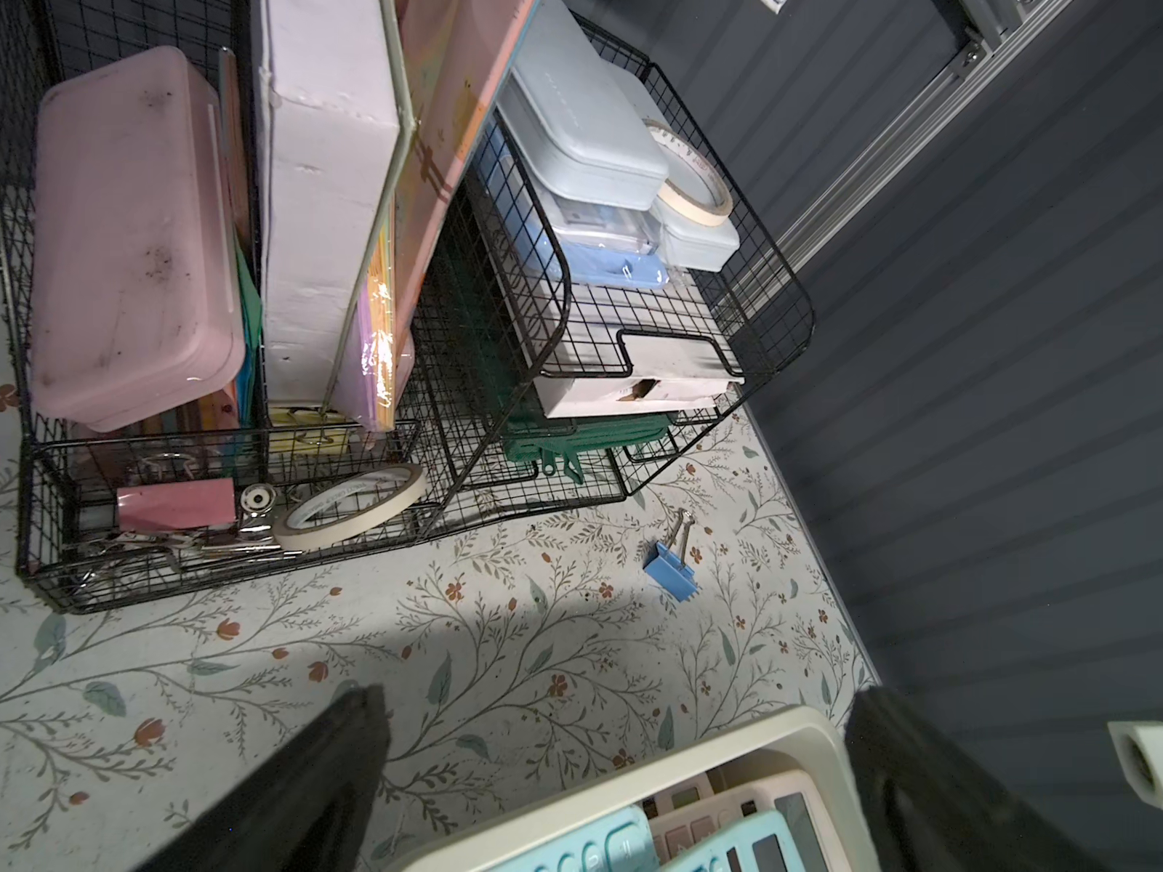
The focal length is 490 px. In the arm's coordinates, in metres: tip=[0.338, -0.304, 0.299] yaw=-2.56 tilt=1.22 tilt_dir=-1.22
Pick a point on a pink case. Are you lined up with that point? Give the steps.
Pink case: at (139, 346)
Going straight down, the gripper lands at: (358, 813)
Offset right in the picture ≈ -0.160 m
Offset up in the picture ≈ 0.150 m
Picture right, in the arm's axes = (cos(yaw), sin(yaw)) = (cos(-2.56), sin(-2.56)) = (-0.836, -0.549)
Picture up, in the arm's axes = (-sin(yaw), cos(yaw)) = (0.549, -0.836)
Move = offset right * picture right + offset up * picture up = -0.160 * (-0.836, -0.549) + 0.150 * (0.549, -0.836) = (0.216, -0.038) m
New position = tip + move = (0.338, -0.304) + (0.216, -0.038) = (0.554, -0.342) m
Length of the move = sqrt(0.216^2 + (-0.038)^2) = 0.219 m
Lined up (within 0.02 m)? 0.219 >= 0.02, so no
